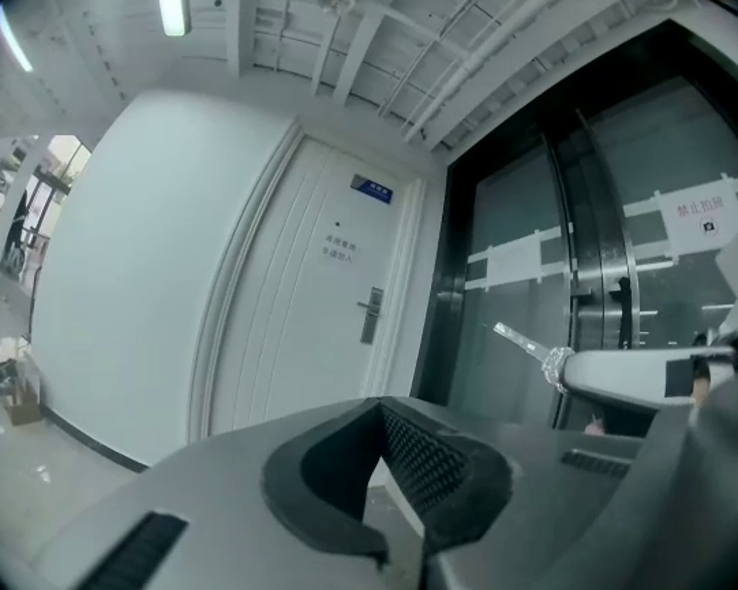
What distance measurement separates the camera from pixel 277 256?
1069 mm

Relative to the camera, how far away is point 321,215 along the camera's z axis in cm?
117.1

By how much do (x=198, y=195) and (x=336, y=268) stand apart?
89.9cm

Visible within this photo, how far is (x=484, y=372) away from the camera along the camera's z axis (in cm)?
92.1

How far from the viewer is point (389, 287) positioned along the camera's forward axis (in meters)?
1.263

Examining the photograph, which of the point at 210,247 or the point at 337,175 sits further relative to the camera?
the point at 337,175

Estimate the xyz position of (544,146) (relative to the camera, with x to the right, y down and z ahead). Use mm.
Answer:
(920, -796, 736)

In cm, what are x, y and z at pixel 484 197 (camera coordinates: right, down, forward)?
(80.1, -68.7, 123.8)

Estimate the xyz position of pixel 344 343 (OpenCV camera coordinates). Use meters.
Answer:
(-0.141, 0.276, 1.151)

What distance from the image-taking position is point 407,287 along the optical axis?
1271 mm

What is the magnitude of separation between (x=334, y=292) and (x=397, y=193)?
84.2 centimetres

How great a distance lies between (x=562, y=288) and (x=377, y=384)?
1.049 m

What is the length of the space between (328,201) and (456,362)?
4.058ft

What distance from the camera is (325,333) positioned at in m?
1.118

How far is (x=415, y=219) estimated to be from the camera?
1.341 meters

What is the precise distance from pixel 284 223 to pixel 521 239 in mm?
1292

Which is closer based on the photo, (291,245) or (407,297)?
(291,245)

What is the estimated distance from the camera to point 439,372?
46.40 inches

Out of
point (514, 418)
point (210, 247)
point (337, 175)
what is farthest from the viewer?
point (337, 175)

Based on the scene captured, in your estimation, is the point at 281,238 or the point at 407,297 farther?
the point at 407,297

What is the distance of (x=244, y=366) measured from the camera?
95.0 centimetres

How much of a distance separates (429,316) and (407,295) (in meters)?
0.197

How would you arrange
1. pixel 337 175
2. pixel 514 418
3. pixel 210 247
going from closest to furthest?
pixel 514 418 → pixel 210 247 → pixel 337 175
